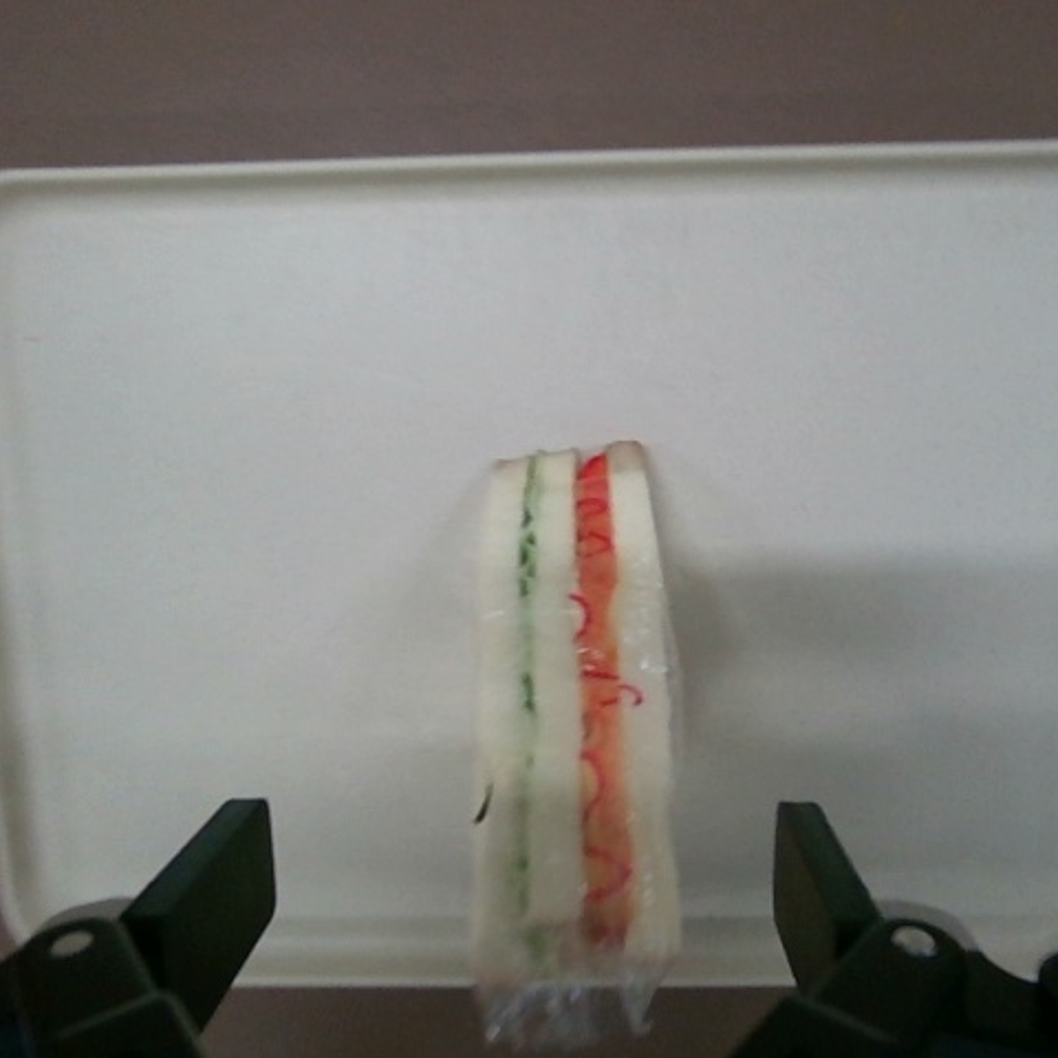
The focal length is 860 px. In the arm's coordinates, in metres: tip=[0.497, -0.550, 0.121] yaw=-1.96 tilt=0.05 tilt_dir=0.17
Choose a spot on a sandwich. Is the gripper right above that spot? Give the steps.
Sandwich: at (574, 728)
Going straight down, the gripper lands at: (550, 724)
Gap right in the image: about 0.006 m
Gap up in the image: about -0.001 m
Image right, in the arm's axes = (cos(yaw), sin(yaw)) = (cos(-1.96), sin(-1.96)) = (-0.379, -0.925)
Image up, in the arm's axes = (-sin(yaw), cos(yaw)) = (0.925, -0.379)
Move = gap right * image right + gap up * image up = 0.006 * (-0.379, -0.925) + (-0.001) * (0.925, -0.379) = (-0.003, -0.005) m
New position = tip + move = (0.497, -0.550) + (-0.003, -0.005) = (0.494, -0.555) m
Length of the move = sqrt((-0.003)^2 + (-0.005)^2) = 0.006 m
Lined up (within 0.02 m)? 0.006 < 0.02, so yes
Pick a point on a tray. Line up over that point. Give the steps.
Tray: at (942, 397)
Going straight down, the gripper lands at: (550, 724)
Gap right in the image: about 0.118 m
Gap up in the image: about 0.083 m
Image right, in the arm's axes = (cos(yaw), sin(yaw)) = (cos(-1.96), sin(-1.96)) = (-0.379, -0.925)
Image up, in the arm's axes = (-sin(yaw), cos(yaw)) = (0.925, -0.379)
Move = gap right * image right + gap up * image up = 0.118 * (-0.379, -0.925) + 0.083 * (0.925, -0.379) = (0.032, -0.141) m
New position = tip + move = (0.497, -0.550) + (0.032, -0.141) = (0.529, -0.691) m
Length of the move = sqrt(0.032^2 + (-0.141)^2) = 0.145 m
Lined up before moving (within 0.02 m)? 0.145 >= 0.02, so no
